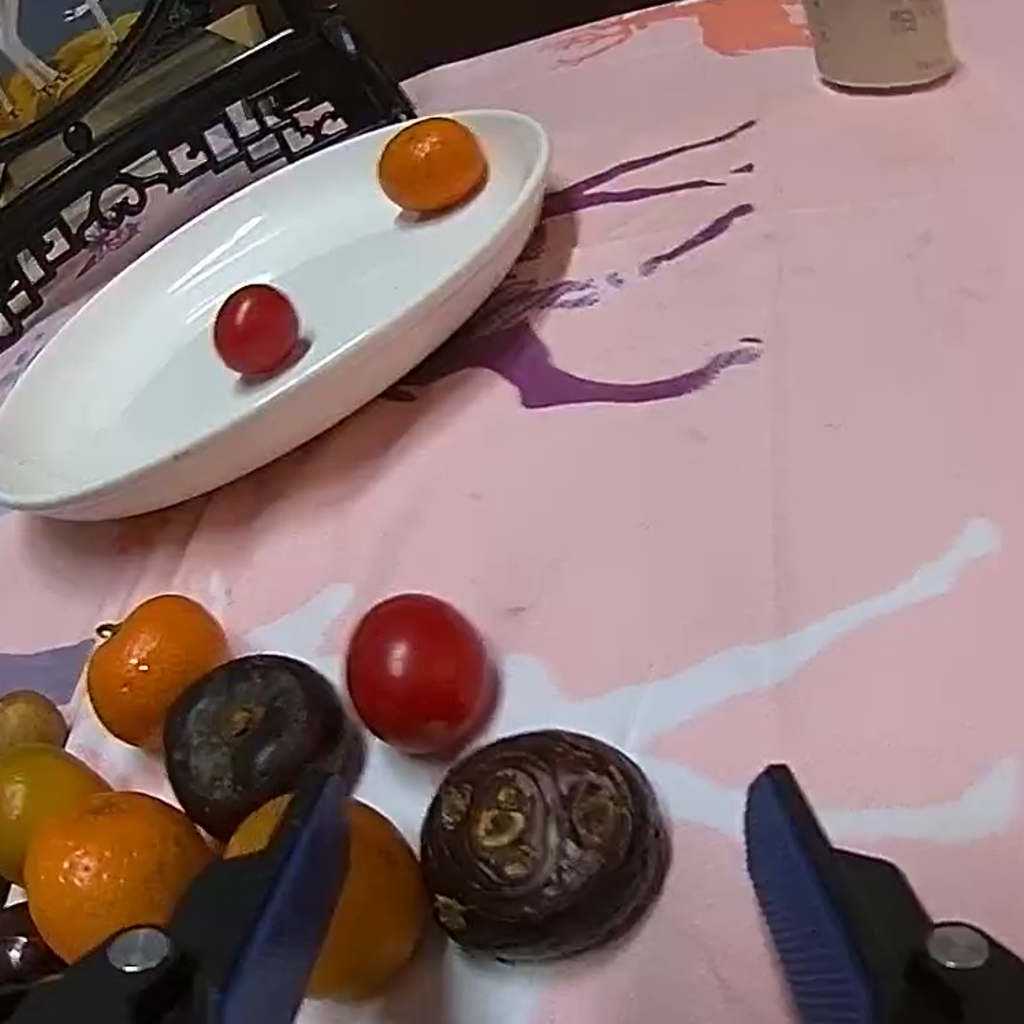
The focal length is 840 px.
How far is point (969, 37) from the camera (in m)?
0.32
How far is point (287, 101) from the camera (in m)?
0.45
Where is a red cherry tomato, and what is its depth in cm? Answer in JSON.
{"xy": [421, 674], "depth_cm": 15.4}
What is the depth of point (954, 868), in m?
0.12
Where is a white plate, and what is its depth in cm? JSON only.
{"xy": [125, 416], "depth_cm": 32.2}
